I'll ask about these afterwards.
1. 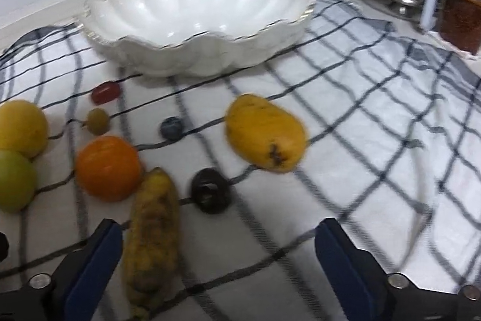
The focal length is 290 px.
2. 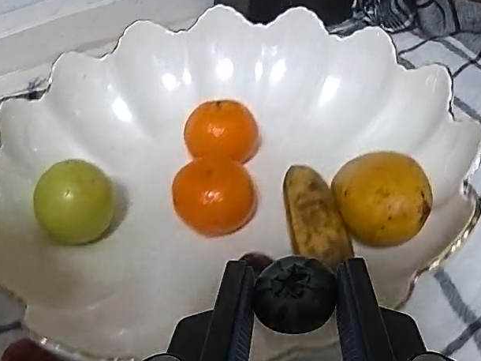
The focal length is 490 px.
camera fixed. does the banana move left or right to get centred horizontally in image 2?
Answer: left
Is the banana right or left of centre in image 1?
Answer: left
